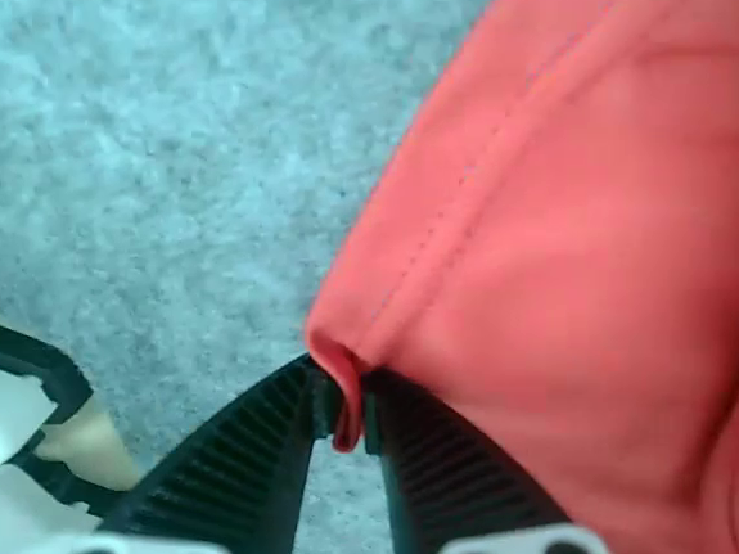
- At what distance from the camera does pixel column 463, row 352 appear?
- 10.3 cm
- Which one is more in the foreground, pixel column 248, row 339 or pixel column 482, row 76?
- pixel column 482, row 76
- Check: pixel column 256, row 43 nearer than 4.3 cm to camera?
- no
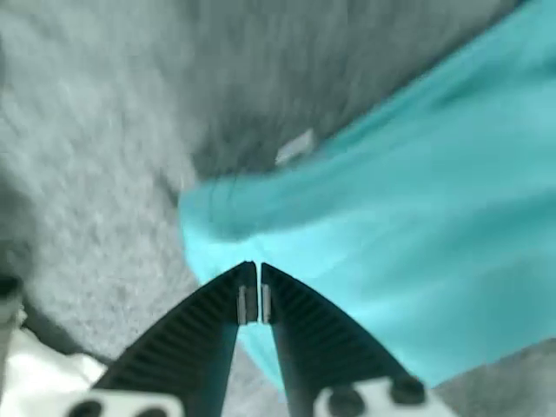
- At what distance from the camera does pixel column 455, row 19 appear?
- 13.1 cm
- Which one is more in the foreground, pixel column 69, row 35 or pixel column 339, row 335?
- pixel column 339, row 335
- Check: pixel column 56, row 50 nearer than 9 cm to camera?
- no
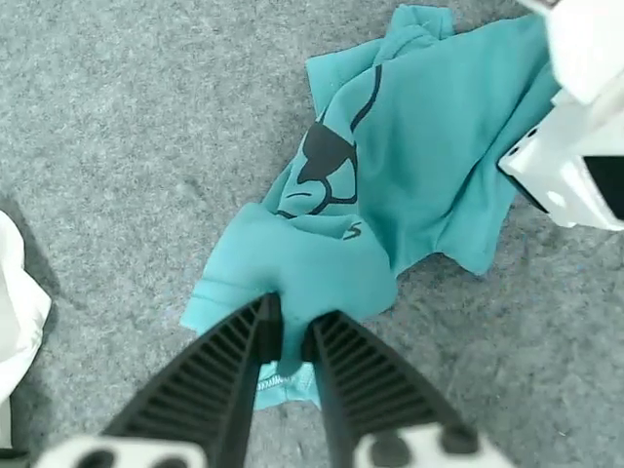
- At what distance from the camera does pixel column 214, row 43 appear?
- 26.7 cm
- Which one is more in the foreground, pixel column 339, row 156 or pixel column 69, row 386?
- pixel column 339, row 156
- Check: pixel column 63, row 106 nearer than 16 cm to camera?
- no
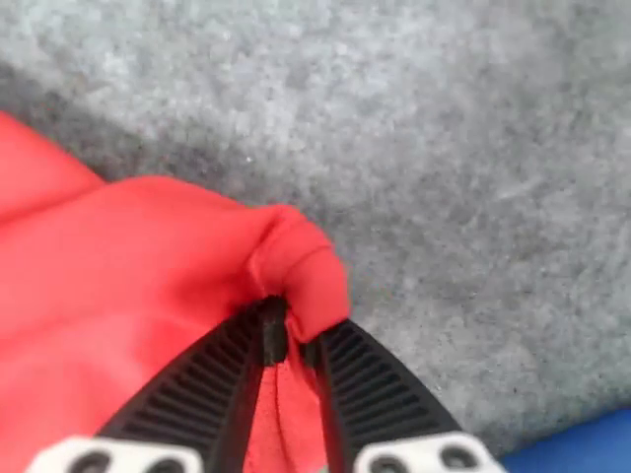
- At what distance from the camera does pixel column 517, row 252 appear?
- 12.3 cm
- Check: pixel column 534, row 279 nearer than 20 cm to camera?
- yes
